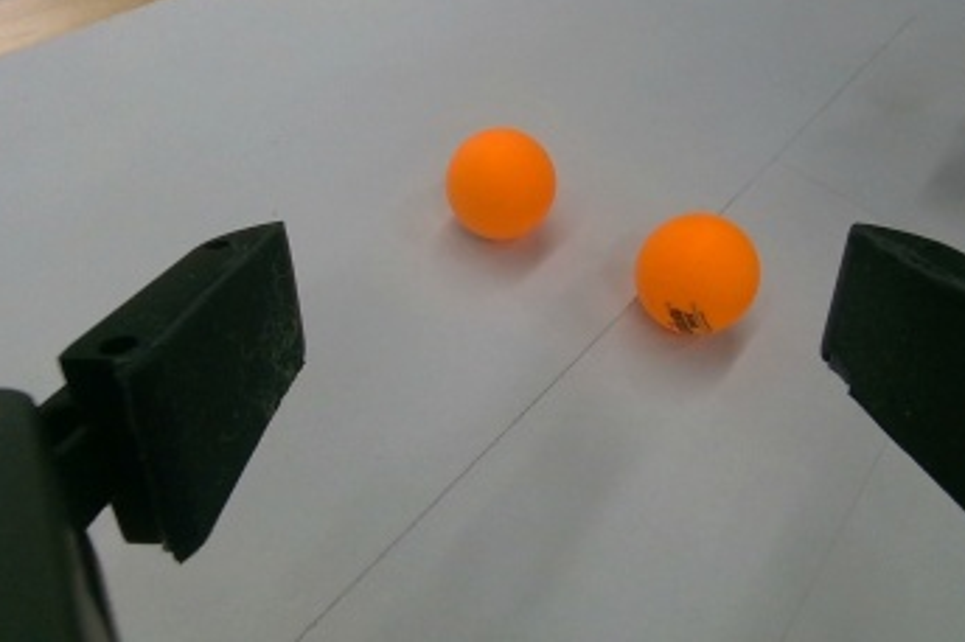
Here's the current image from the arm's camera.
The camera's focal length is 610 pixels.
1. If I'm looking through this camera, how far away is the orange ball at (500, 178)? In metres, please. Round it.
0.21
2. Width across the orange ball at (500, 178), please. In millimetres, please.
37
